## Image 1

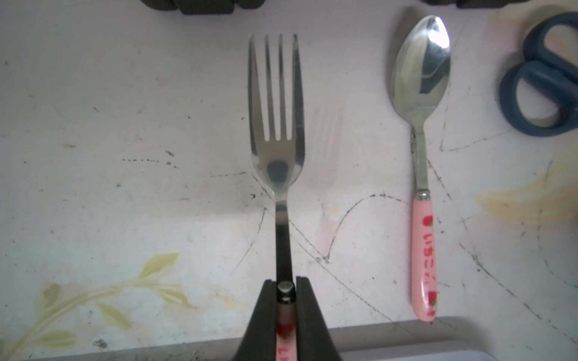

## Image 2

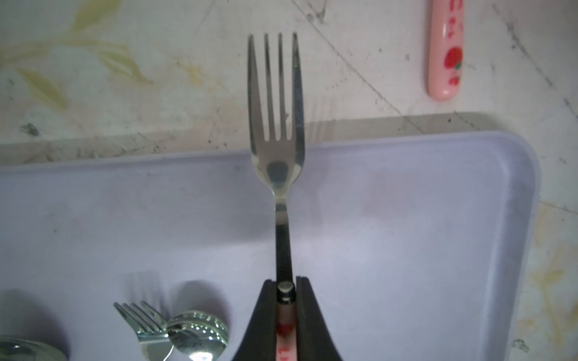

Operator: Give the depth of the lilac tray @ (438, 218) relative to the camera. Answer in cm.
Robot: 13.1 cm
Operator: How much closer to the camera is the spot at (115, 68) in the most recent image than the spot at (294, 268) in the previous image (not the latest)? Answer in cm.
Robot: 3.3 cm
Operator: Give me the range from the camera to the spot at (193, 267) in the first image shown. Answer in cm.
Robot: 13.7 cm
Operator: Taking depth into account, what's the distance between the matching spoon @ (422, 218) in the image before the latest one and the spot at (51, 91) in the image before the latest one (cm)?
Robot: 23.8 cm
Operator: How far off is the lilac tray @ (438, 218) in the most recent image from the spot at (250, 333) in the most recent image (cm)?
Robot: 13.0 cm
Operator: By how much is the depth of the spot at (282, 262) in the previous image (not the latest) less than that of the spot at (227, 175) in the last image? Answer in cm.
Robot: 2.7 cm
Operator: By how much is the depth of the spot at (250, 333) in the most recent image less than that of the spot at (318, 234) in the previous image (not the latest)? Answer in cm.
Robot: 7.3 cm
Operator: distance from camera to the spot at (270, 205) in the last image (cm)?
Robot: 12.5 cm
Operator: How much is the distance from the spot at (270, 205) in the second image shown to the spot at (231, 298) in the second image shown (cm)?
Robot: 6.6 cm
